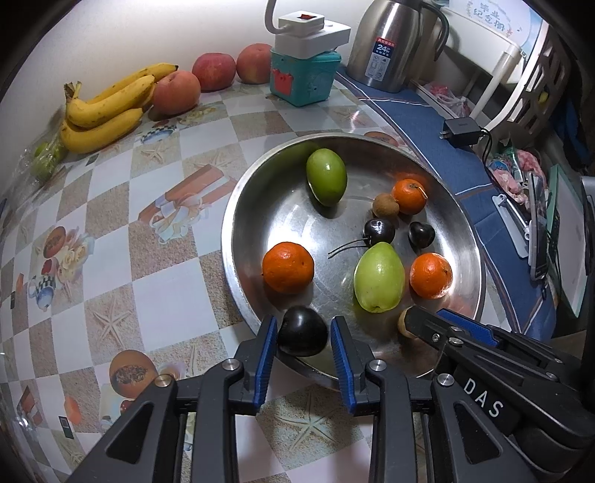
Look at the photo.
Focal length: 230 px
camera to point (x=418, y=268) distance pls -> 170mm
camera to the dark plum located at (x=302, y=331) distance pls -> 110mm
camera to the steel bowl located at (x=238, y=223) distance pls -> 159mm
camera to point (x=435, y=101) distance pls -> 390mm
